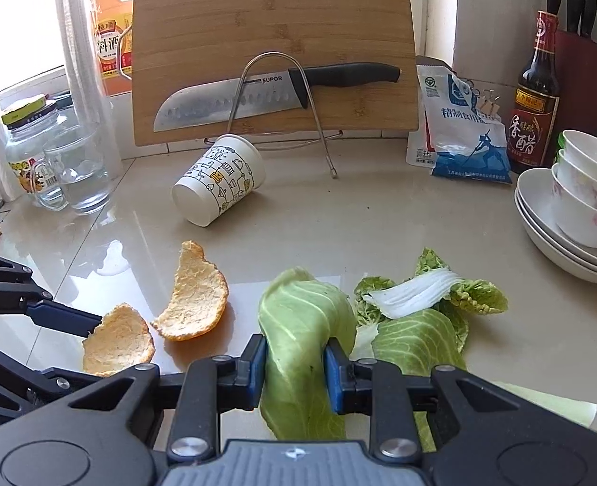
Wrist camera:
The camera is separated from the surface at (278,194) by 40 centimetres.
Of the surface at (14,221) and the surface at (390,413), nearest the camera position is the surface at (390,413).
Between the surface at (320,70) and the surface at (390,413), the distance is 38 centimetres.
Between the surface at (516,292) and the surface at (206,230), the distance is 30 centimetres.
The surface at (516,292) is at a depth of 27 centimetres.
